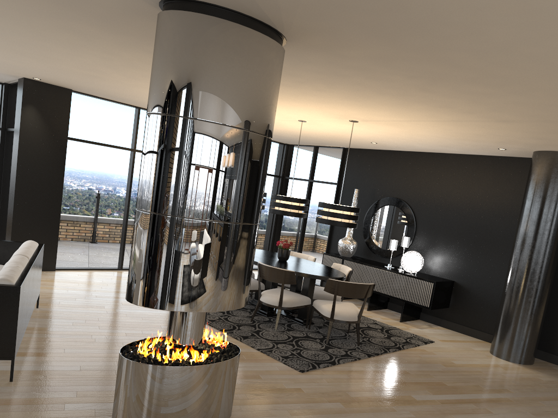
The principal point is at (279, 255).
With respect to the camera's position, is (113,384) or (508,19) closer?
(508,19)

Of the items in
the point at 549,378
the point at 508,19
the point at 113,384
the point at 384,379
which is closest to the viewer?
the point at 508,19

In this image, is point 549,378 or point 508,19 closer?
point 508,19

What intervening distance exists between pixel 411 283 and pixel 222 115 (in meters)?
5.25

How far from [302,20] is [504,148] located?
451cm

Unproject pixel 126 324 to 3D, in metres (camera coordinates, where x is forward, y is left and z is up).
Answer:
(5.41, 1.72, -0.78)

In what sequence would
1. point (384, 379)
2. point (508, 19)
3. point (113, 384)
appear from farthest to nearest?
1. point (384, 379)
2. point (113, 384)
3. point (508, 19)

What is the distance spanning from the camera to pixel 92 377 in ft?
12.9

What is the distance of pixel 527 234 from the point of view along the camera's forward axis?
6.15 m

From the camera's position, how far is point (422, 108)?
4696 mm

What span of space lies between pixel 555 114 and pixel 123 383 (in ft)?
13.3

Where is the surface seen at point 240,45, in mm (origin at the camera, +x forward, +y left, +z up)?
(2886, 230, 1256)

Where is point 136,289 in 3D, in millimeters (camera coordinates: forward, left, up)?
(3017, 894, -218)

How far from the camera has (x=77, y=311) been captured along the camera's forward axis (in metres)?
5.62

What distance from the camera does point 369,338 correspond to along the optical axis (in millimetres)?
6289

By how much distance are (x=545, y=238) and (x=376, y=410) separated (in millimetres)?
3500

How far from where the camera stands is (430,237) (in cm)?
786

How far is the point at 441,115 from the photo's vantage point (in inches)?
193

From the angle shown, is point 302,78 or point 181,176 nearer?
point 181,176

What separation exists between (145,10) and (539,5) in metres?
2.27

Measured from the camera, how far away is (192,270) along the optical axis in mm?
3009

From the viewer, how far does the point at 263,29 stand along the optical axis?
118 inches

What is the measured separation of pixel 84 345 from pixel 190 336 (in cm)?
188
